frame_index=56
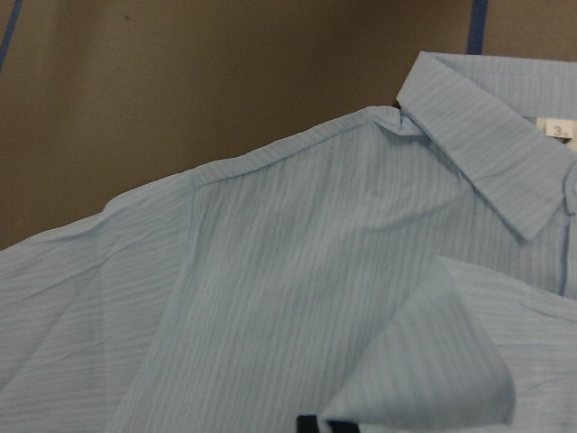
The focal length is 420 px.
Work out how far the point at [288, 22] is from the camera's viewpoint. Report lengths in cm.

32

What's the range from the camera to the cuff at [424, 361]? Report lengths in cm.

18

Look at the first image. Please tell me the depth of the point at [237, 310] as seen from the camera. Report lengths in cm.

28

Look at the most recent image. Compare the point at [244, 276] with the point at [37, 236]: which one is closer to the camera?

point at [244, 276]

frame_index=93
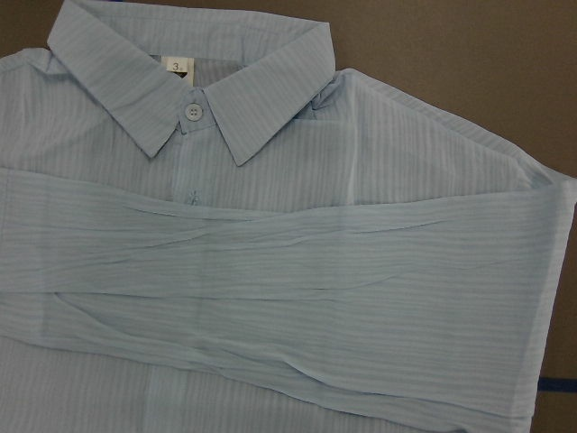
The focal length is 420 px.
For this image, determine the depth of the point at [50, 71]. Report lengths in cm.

31

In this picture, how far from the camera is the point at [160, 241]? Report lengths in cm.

31

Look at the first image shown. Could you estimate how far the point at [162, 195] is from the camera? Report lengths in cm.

31

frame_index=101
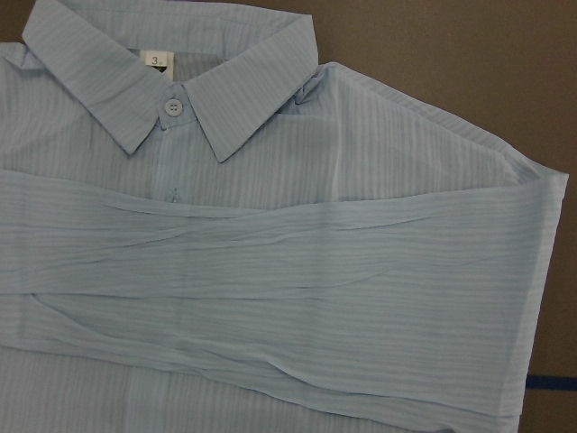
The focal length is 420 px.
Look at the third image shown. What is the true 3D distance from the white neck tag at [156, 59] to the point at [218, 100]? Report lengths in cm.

6

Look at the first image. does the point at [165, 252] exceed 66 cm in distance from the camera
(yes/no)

no

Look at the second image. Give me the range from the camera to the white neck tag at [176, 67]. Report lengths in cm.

32

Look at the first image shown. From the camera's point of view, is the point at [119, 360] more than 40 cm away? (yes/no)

no

